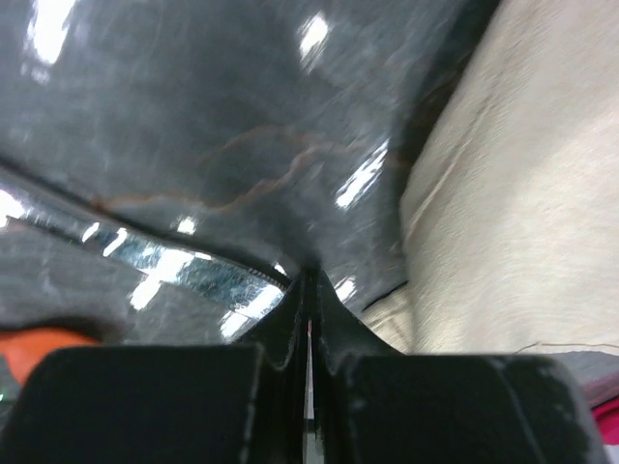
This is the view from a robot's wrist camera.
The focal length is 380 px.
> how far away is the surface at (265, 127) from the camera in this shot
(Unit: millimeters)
102 mm
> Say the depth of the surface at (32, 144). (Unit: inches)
3.6 in
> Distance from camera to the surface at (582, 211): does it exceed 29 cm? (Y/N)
N
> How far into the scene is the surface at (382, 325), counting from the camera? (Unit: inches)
7.2 in
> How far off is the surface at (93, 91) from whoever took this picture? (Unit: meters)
0.086 m
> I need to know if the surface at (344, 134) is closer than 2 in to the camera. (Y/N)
N
